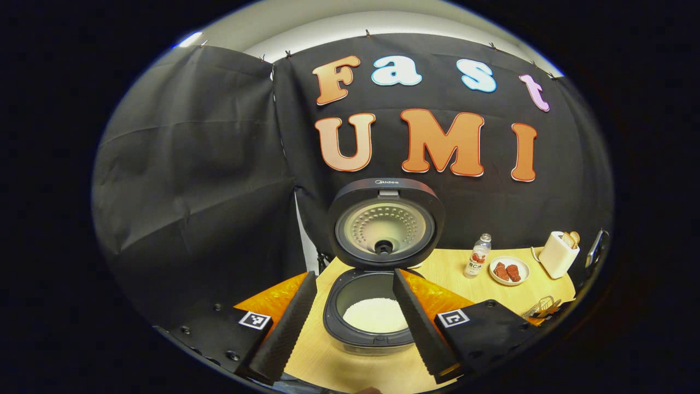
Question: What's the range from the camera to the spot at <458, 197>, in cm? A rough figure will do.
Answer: 66

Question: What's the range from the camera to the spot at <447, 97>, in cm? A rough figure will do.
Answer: 55

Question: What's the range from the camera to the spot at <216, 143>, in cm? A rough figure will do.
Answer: 56

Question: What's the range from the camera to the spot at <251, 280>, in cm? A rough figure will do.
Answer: 73

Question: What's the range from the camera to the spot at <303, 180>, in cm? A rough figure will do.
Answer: 109

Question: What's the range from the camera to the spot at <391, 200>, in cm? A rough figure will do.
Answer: 30

